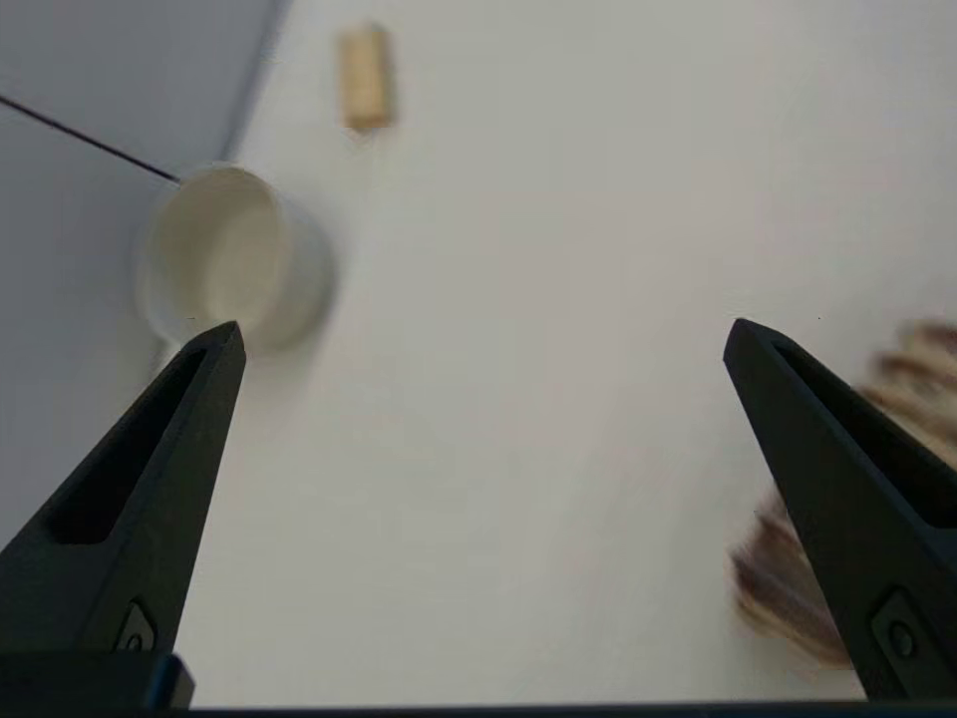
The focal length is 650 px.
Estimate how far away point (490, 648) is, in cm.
34.8
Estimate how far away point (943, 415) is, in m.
0.241
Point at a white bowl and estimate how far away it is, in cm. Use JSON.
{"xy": [233, 252], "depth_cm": 42.6}
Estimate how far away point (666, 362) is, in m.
0.325
